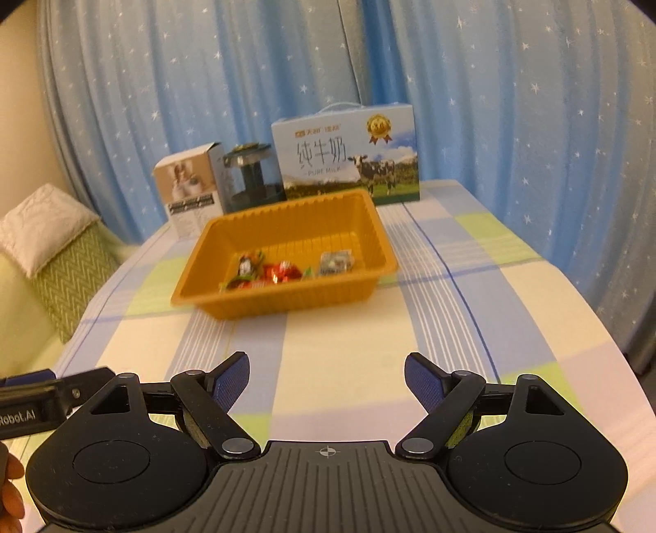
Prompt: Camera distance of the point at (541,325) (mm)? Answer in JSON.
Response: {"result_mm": 289}

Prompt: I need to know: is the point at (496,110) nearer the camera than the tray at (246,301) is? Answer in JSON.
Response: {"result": false}

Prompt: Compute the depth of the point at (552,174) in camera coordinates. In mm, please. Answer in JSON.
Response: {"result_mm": 613}

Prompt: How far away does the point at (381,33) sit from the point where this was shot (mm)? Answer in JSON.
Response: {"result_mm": 588}

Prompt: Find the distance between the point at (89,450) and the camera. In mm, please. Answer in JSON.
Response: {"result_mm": 43}

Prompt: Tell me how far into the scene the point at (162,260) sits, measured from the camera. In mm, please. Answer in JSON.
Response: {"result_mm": 579}

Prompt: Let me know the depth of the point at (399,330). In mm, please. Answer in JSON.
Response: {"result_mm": 333}

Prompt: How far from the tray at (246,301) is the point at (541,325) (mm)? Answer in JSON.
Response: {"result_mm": 355}

